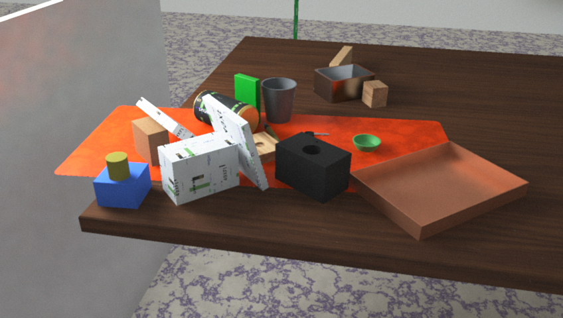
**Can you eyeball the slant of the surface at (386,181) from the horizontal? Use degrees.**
0

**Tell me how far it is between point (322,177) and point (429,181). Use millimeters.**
198

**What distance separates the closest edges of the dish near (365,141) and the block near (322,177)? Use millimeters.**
108

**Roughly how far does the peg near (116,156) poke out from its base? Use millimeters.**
32

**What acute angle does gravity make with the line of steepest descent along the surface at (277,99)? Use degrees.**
8

